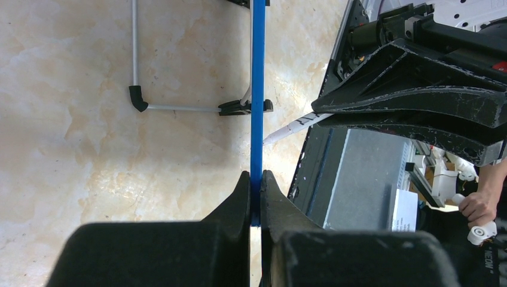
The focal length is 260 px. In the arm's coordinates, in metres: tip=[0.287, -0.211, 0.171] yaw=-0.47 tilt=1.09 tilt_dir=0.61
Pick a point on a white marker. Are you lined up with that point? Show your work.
White marker: pixel (310, 119)
Spot straight below the gripper: (155, 164)
Gap right in the picture: about 0.081 m
Gap up in the picture: about 0.041 m
Picture right, in the arm's axes = (cos(yaw), sin(yaw)) = (cos(-0.47), sin(-0.47)) = (0.892, -0.453)
Picture up, in the arm's axes = (-sin(yaw), cos(yaw)) = (0.453, 0.892)
Move = gap right * picture right + gap up * picture up = 0.081 * (0.892, -0.453) + 0.041 * (0.453, 0.892) = (0.091, 0.000) m
Goal = tip + move = (0.287, -0.211) + (0.091, 0.000) = (0.378, -0.211) m
Length of the move = sqrt(0.091^2 + 0.000^2) = 0.091 m
Lined up (within 0.02 m)? 0.091 >= 0.02, so no
